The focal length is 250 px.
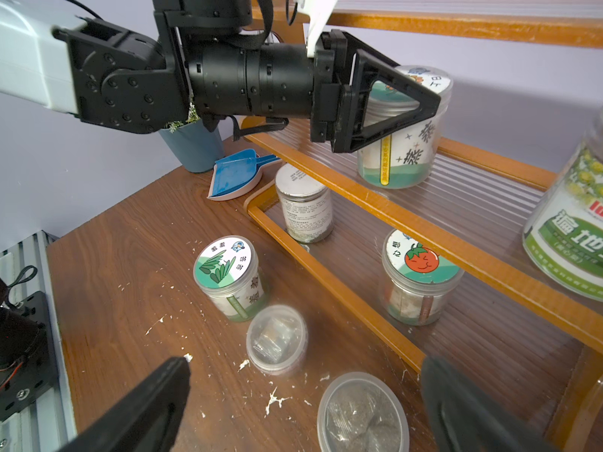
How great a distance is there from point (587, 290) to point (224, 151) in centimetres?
68.9

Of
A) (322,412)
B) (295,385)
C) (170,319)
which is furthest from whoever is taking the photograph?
(170,319)

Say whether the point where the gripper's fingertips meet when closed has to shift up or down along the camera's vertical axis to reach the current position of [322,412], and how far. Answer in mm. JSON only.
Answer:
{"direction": "down", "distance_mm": 112}

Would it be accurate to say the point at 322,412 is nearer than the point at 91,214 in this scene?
Yes

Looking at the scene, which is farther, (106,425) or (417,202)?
(417,202)

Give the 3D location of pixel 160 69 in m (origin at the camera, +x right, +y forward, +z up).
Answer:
(-0.115, 0.200, 0.119)

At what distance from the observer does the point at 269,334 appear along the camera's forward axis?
0.293 meters

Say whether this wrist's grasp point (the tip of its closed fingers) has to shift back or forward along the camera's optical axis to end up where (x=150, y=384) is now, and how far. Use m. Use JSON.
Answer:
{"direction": "back", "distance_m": 0.018}

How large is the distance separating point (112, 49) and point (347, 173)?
0.237 meters

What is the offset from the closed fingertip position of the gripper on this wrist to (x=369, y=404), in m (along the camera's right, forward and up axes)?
(0.068, 0.146, -0.105)

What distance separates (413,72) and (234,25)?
165 millimetres

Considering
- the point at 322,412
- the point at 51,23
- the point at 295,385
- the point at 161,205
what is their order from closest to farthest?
the point at 51,23 < the point at 322,412 < the point at 295,385 < the point at 161,205

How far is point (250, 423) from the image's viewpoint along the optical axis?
0.291 m

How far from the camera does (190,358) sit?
0.346 meters

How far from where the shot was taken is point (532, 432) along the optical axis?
2.37 inches

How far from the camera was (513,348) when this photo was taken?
31.1 centimetres

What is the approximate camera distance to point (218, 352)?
0.348m

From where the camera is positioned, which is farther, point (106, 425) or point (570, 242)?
point (570, 242)

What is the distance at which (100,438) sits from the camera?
0.208 ft

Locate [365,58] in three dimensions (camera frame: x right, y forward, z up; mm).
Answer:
(45, 184, 111)

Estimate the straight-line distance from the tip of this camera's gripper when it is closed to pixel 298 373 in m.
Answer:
0.257

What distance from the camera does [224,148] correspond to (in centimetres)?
64.4

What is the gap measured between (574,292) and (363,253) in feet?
0.800

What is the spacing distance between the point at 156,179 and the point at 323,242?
1.724ft

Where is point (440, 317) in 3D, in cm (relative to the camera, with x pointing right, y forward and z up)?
(17.9, 34.1, -11.2)

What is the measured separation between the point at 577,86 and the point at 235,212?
568mm

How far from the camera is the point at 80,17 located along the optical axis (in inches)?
7.14
